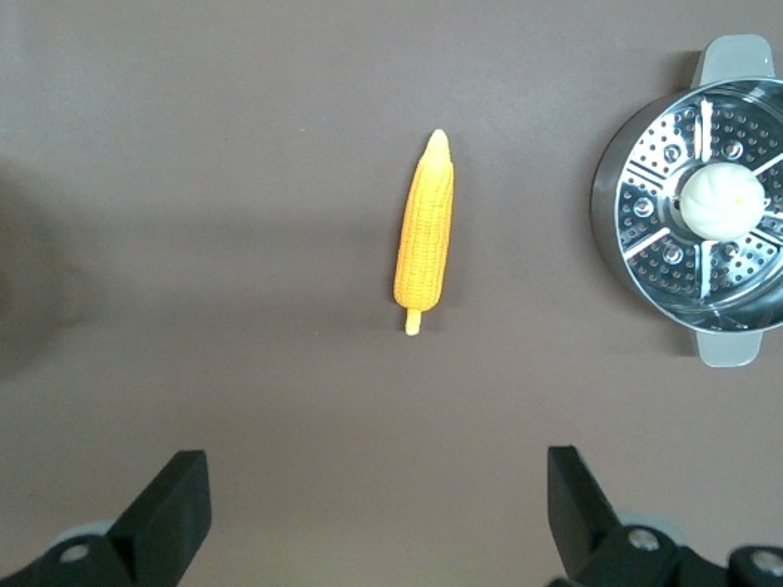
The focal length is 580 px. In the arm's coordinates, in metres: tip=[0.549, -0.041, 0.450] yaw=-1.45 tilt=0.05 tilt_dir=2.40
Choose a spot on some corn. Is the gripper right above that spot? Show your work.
Corn: at (425, 229)
Spot straight below the gripper: (418, 247)
Error right in the image: about 0.008 m
Error up in the image: about 0.018 m
Image right, in the arm's axes = (cos(yaw), sin(yaw)) = (cos(-1.45), sin(-1.45)) = (0.121, -0.993)
Image up, in the arm's axes = (-sin(yaw), cos(yaw)) = (0.993, 0.121)
Move = error right * image right + error up * image up = 0.008 * (0.121, -0.993) + 0.018 * (0.993, 0.121) = (0.019, -0.006) m
New position = tip + move = (0.549, -0.041) + (0.019, -0.006) = (0.568, -0.047) m
Distance to move = sqrt(0.019^2 + (-0.006)^2) = 0.01992 m
Lined up (within 0.02 m)? 0.01992 < 0.02, so yes
